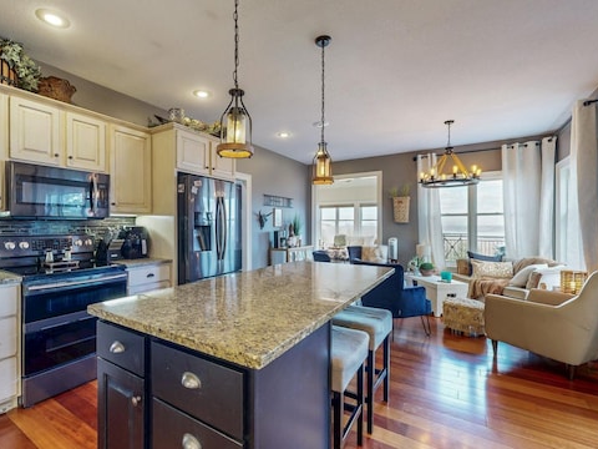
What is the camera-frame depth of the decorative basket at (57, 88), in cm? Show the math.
Opposite edges: (38, 82), (75, 93)
Real size across the view ≈ 30.7 cm
Apparent size = √((75 - 38)² + (93 - 82)²) = 39 px
Focal length ≈ 310 px
Depth = focal length × real size / apparent size = 310 × 30.7 / 39 = 244.0 cm
